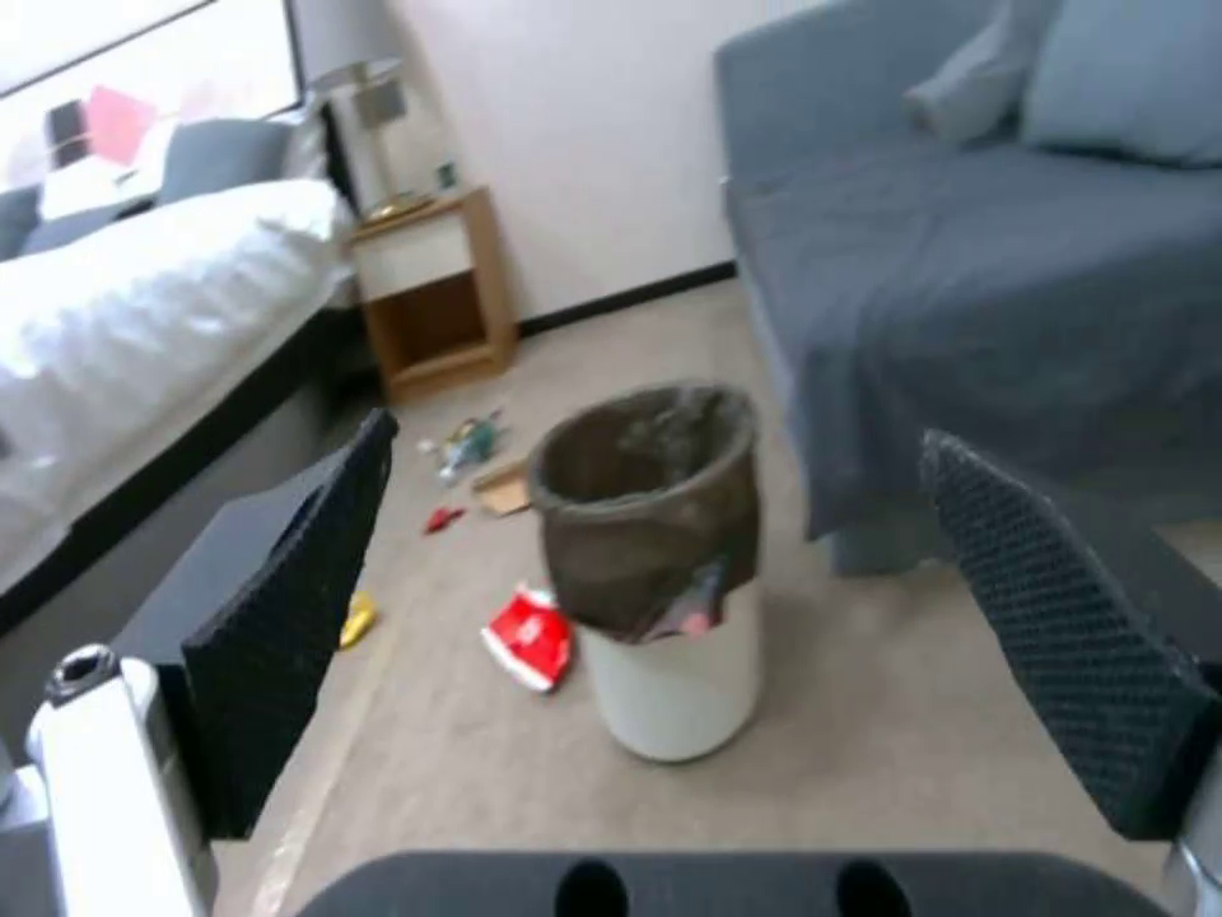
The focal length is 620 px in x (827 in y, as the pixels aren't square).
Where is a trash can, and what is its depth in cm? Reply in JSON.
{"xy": [642, 469], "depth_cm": 78.4}
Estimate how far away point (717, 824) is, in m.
0.598
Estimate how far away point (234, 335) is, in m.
1.379
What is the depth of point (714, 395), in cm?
71.7
